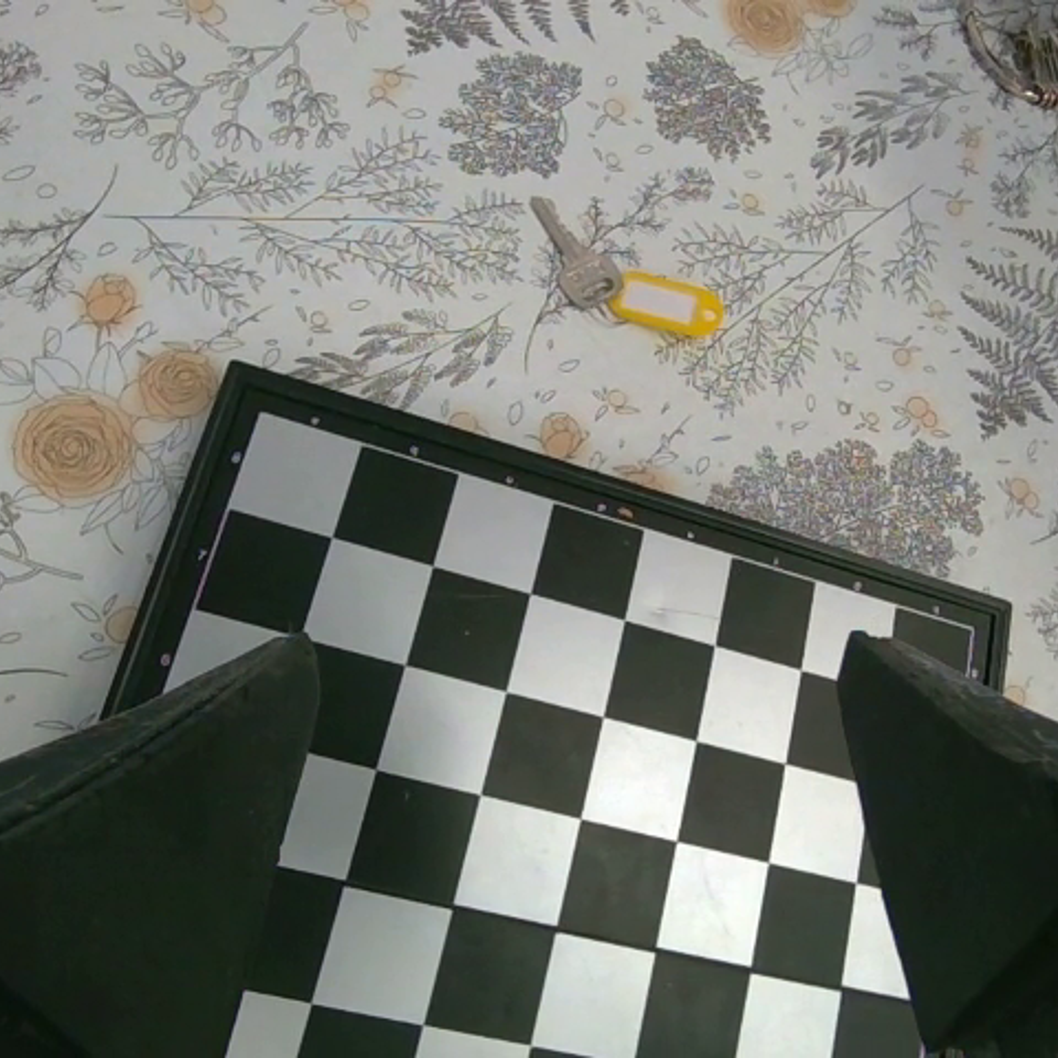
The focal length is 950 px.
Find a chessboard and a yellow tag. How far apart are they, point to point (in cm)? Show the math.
Chessboard: at (578, 882), depth ≈ 31.9 cm
Yellow tag: at (655, 303), depth ≈ 39.1 cm
Gap across the image ≈ 21.5 cm
Depth gap = 39.1 − 31.9 = 7.2 cm
Straight-line distance = √(gap across the image² + depth gap²) = √(21.5² + 7.2²) = 22.7 cm
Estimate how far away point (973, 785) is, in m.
0.098
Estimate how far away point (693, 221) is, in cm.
41.2
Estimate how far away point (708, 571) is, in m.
0.356
